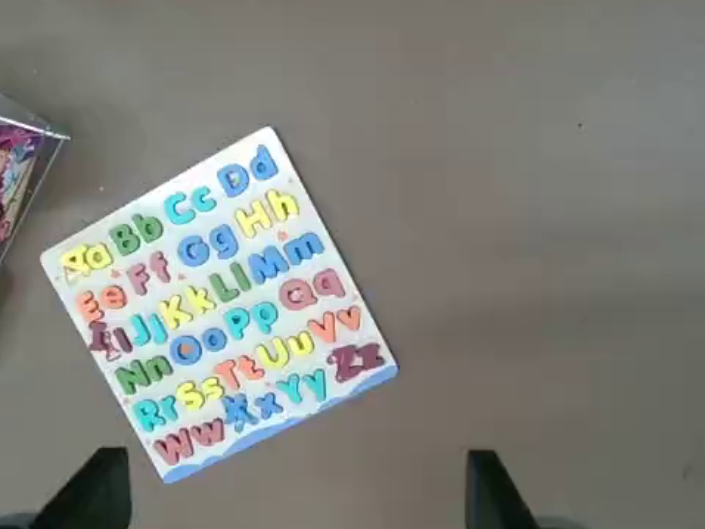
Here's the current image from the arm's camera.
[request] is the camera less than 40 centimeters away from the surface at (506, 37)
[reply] no
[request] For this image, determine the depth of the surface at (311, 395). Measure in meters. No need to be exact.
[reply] 0.63 meters
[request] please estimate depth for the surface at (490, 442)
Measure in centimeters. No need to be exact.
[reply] 63 centimeters
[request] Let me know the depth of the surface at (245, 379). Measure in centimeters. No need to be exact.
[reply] 63 centimeters
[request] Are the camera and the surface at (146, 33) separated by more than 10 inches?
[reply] yes
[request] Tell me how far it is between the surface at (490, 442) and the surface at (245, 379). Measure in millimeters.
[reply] 280 millimeters
